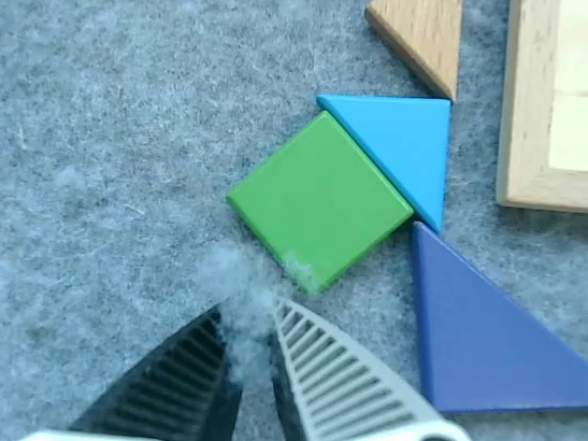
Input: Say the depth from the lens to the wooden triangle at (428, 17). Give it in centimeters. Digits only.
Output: 12.3
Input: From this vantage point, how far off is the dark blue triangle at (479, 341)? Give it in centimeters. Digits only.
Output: 11.6
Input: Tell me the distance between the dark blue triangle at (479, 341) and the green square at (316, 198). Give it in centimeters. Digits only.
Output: 5.2
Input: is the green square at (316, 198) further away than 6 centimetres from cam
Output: Yes
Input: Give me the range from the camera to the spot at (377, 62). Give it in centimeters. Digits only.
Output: 13.3
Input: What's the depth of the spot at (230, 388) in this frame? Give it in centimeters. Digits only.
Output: 10.6
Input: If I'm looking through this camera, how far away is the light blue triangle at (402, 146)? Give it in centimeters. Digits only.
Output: 12.2
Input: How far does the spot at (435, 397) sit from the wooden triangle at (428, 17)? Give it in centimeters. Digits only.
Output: 9.3
